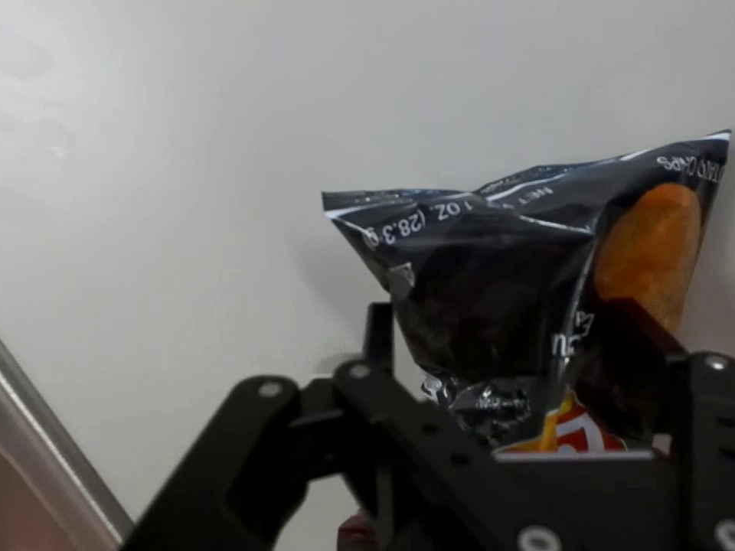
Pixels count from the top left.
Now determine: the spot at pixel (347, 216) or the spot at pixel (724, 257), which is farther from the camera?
spot at pixel (724, 257)
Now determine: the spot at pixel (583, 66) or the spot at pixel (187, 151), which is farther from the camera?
spot at pixel (187, 151)
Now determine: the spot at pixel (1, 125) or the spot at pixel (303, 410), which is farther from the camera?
spot at pixel (1, 125)
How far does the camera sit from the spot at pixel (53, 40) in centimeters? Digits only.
19.9
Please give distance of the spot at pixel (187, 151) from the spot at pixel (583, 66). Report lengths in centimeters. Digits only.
13.9
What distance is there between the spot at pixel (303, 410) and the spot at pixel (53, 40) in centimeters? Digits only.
16.7
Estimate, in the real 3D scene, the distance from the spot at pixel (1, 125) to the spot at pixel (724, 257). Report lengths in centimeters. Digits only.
26.3
